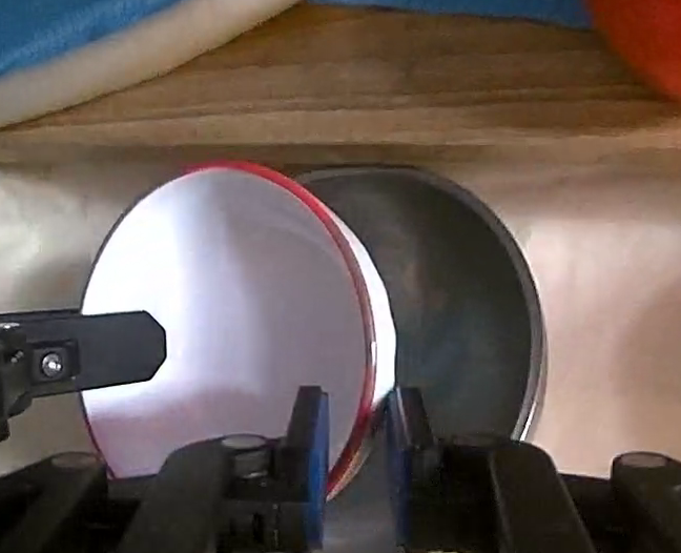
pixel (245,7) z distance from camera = 244 mm
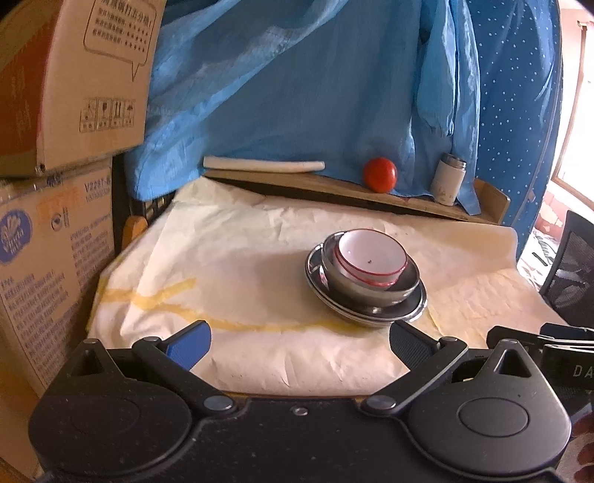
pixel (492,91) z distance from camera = 463 mm
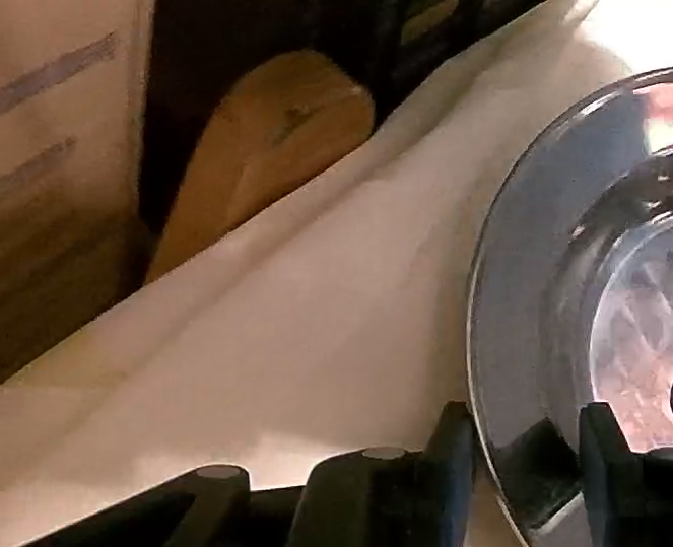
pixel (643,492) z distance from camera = 97 mm
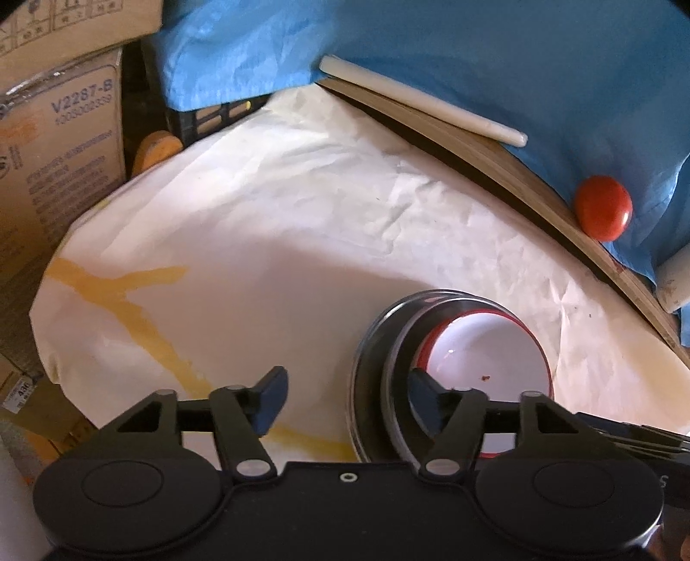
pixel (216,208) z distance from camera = 248 mm
